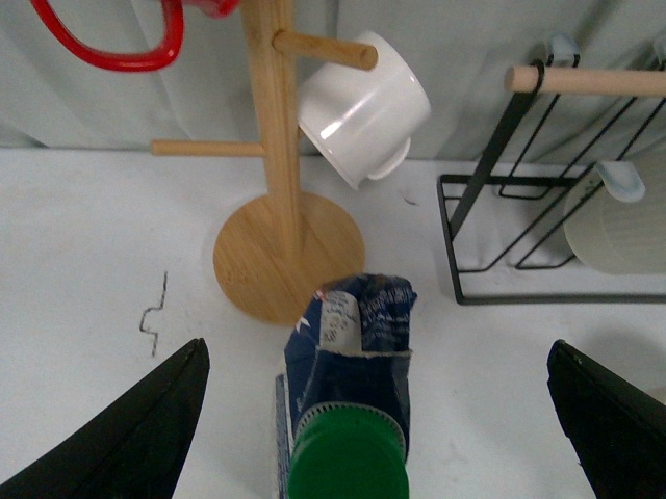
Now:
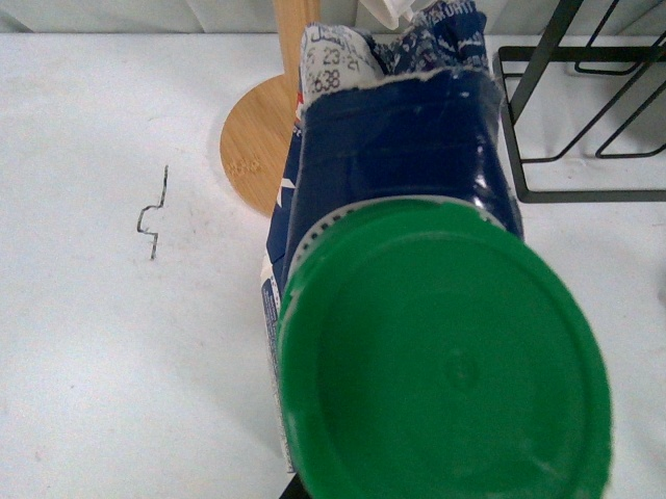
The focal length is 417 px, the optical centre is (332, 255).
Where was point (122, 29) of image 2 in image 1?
[129, 150]
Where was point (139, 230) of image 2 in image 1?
[142, 329]
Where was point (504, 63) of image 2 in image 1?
[445, 187]
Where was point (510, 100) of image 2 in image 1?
[449, 220]
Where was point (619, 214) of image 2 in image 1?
[536, 315]
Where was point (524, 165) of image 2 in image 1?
[460, 275]
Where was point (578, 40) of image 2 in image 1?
[504, 167]
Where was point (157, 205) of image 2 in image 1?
[157, 307]
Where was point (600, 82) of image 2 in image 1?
[521, 204]
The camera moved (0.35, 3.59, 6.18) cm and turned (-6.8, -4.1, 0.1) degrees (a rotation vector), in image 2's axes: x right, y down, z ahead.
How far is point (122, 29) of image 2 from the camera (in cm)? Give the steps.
In image 1: (129, 150)
Lens distortion: small
With the camera's turn undone = (129, 150) rotated by (6.8, 4.1, -0.1) degrees = (158, 100)
Disparity in y = 100 - 29 = 71 px
Pixels from centre = 100 - 255 = -155 px
Depth = (focal length * move down - pixels from centre * move ahead) / disparity = (417 * 3.59 - (-155) * 6.18) / 71 = (1497.03 - (-957.9)) / 71 = 2454.93 / 71 = 34.6 cm
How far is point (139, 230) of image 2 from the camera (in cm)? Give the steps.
In image 1: (142, 329)
Lens distortion: small
With the camera's turn undone = (142, 329) rotated by (6.8, 4.1, -0.1) degrees = (179, 278)
Disparity in y = 278 - 230 = 48 px
Pixels from centre = 278 - 255 = 23 px
Depth = (focal length * move down - pixels from centre * move ahead) / disparity = (417 * 3.59 - 23 * 6.18) / 48 = (1497.03 - 142.14) / 48 = 1354.89 / 48 = 28.2 cm
